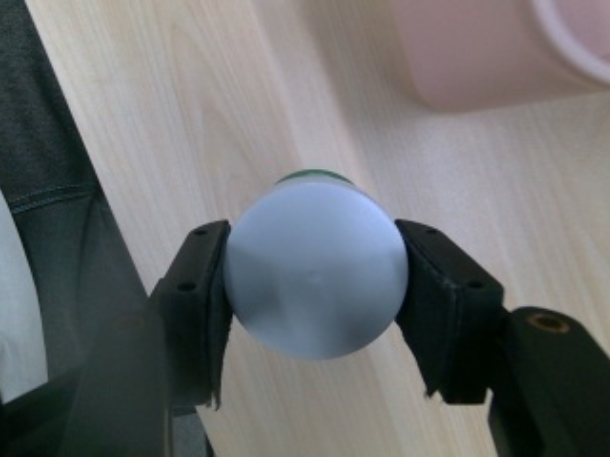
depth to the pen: Not found.
